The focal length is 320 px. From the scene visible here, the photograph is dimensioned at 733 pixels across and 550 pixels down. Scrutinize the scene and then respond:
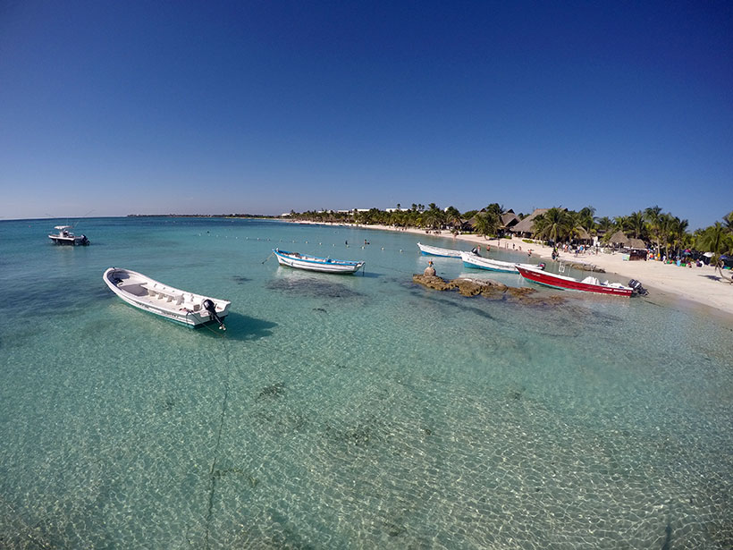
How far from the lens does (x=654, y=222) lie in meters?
49.3

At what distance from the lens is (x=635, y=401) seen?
1080 cm

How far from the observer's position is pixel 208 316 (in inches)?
576

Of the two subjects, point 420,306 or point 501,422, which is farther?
point 420,306

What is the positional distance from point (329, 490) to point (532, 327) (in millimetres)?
14377

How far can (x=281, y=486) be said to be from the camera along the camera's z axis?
23.0 feet

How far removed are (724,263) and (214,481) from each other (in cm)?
5638

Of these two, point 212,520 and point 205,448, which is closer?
point 212,520

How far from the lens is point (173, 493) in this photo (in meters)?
6.79

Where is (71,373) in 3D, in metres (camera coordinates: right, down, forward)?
(-10.28, 3.43, 11.26)

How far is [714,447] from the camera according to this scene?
8.80m

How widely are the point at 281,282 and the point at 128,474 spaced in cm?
1972

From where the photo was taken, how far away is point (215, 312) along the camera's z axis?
14703 mm

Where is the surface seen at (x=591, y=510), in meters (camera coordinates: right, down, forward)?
(4.68, 4.89, 6.71)

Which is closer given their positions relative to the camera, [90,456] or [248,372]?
[90,456]

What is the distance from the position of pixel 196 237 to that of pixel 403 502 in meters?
80.5

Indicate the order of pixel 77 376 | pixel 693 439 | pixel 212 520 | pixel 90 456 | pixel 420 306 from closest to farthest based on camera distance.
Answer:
1. pixel 212 520
2. pixel 90 456
3. pixel 693 439
4. pixel 77 376
5. pixel 420 306

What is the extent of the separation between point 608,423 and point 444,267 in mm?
28896

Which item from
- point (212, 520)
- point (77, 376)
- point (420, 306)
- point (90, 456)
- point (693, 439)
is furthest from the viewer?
point (420, 306)

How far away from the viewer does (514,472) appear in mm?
7570

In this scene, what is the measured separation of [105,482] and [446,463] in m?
7.60

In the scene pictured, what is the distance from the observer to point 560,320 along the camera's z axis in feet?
62.0

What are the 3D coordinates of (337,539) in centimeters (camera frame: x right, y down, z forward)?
(-54, 488, 595)
